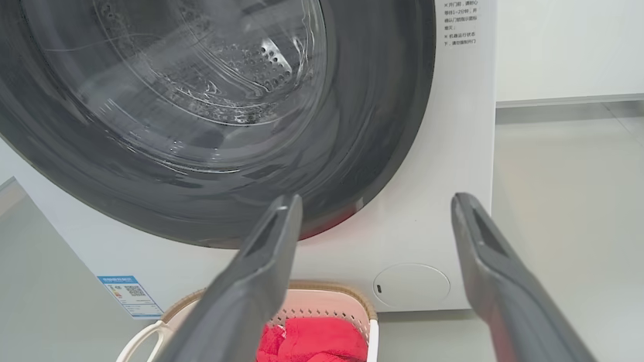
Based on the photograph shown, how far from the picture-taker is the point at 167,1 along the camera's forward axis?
0.419 meters

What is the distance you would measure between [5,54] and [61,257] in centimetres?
72.9

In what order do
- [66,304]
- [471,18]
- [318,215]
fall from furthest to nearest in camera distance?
1. [66,304]
2. [318,215]
3. [471,18]

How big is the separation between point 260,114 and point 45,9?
224 mm

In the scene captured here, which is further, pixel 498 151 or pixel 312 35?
pixel 498 151

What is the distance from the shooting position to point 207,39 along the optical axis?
43.4 centimetres

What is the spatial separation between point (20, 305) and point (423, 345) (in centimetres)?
86.2

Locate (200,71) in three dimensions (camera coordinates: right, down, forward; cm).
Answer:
(-13.0, -12.0, 45.5)

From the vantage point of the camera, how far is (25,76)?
449 millimetres

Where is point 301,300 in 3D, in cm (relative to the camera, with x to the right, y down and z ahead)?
(-2.7, 16.0, 52.0)

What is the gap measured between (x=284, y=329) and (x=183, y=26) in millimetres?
385

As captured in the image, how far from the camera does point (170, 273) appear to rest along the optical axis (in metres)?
0.594

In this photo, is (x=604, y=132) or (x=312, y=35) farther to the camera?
(x=604, y=132)

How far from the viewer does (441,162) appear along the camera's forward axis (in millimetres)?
420

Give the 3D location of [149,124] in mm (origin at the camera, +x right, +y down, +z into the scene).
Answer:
(-195, -64, 482)

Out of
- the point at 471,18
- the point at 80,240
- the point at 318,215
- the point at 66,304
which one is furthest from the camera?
the point at 66,304

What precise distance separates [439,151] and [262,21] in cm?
22.6

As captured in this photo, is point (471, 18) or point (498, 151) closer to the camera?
point (471, 18)

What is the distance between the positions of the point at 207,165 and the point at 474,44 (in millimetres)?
317

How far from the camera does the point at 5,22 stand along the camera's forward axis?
0.420 m

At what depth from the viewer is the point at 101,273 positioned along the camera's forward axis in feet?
2.071

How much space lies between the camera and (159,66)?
460 mm

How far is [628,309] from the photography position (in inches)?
20.03
